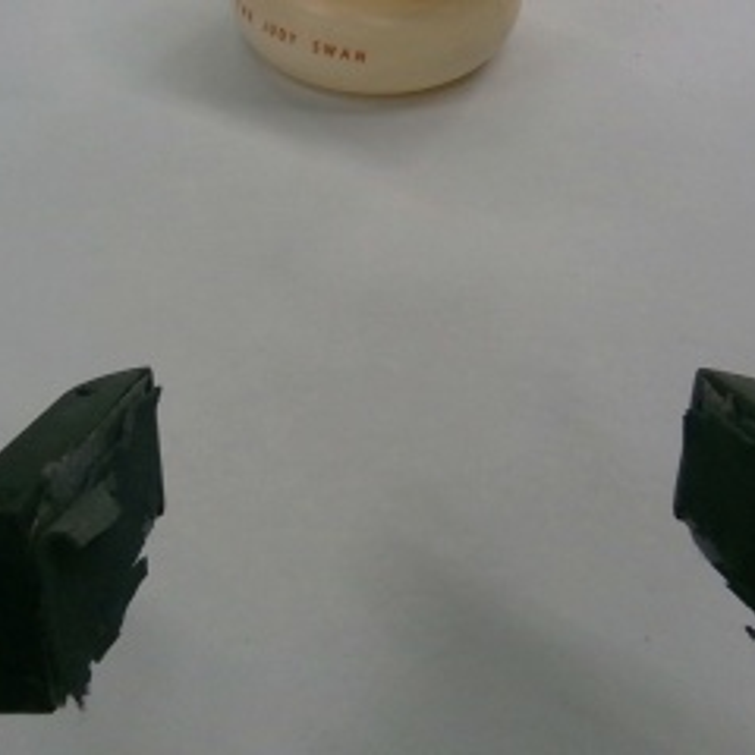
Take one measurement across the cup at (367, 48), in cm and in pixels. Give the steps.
Actual size: about 8.2 cm
Endpoints: (253, 48), (498, 48)
Size in pixels = 498 - 253 = 245 px
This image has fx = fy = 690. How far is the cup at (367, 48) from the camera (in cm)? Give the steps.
Depth = focal length * actual size / size in pixels = 690 * 8.2 / 245 = 23.1 cm
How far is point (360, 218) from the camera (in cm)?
20.1
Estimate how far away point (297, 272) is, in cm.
18.9
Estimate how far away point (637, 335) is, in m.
0.178
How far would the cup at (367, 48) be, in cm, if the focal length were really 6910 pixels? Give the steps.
Depth = focal length * actual size / size in pixels = 6910 * 8.2 / 245 = 231.3 cm
